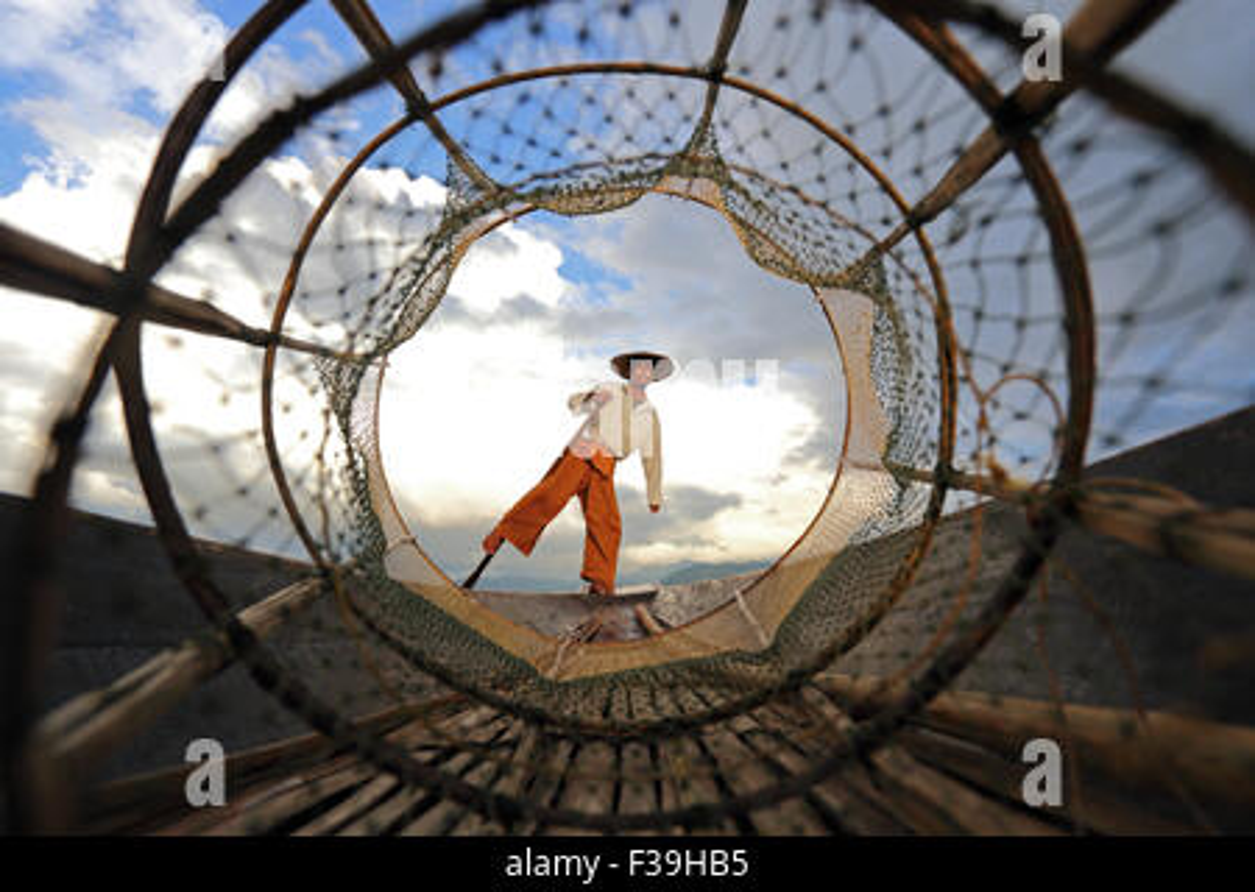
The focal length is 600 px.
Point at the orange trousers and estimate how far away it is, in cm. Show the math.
Location: (556, 500)
Edges: (531, 491), (620, 536)
Size in the image = √((620 − 531)² + (536 − 491)²) = 100 px
Physical size ≈ 63.9 cm
Distance = focal length × physical size ÷ size in the image = 600 × 63.9 ÷ 100 = 383.4 cm
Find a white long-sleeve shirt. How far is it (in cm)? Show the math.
Location: (620, 430)
Edges: (581, 391), (659, 503)
Size in the image = √((659 − 581)² + (503 − 391)²) = 136 px
Physical size ≈ 91.8 cm
Distance = focal length × physical size ÷ size in the image = 600 × 91.8 ÷ 136 = 405.0 cm
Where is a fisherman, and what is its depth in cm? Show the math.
Location: (595, 469)
Edges: (472, 583), (656, 355)
Size in the image = √((656 − 472)² + (583 − 355)²) = 293 px
Physical size ≈ 191.0 cm
Distance = focal length × physical size ÷ size in the image = 600 × 191.0 ÷ 293 = 391.1 cm
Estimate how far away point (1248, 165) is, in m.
1.08
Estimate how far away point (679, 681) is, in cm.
208.6
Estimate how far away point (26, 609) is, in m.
1.02
